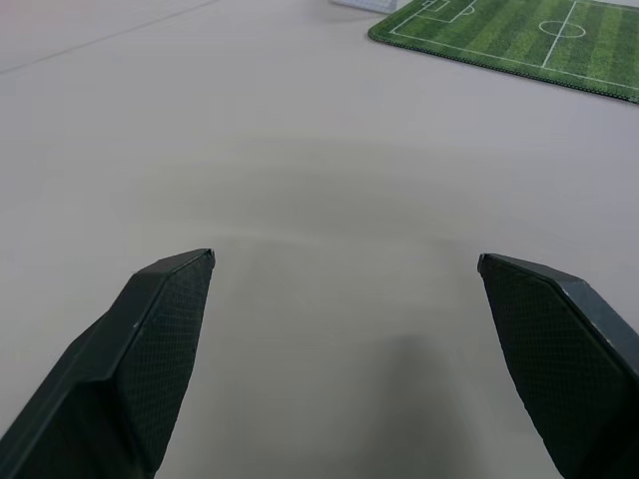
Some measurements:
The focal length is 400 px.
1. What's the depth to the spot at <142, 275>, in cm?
Approximately 7.3 centimeters.
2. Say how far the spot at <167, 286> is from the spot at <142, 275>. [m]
0.005 meters
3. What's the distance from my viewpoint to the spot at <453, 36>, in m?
Around 0.272 meters.
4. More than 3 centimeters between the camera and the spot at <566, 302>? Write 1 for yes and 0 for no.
1
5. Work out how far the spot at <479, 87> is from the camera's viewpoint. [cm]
22.6 centimeters, roughly.
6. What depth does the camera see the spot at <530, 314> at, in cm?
Roughly 7.7 centimeters.
